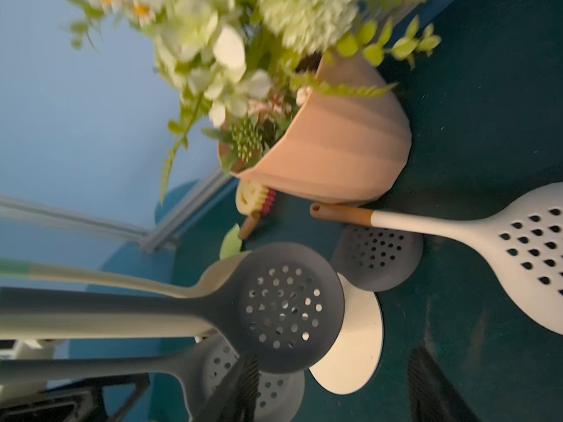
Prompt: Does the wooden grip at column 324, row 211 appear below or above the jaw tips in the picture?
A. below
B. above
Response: B

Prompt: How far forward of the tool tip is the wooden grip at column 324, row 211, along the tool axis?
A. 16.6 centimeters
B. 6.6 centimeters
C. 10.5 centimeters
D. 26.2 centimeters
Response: D

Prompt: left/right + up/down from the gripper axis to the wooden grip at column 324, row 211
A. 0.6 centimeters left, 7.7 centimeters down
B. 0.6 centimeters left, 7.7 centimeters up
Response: A

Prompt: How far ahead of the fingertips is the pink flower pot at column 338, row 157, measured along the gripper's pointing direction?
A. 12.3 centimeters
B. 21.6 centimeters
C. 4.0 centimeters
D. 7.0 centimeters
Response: B

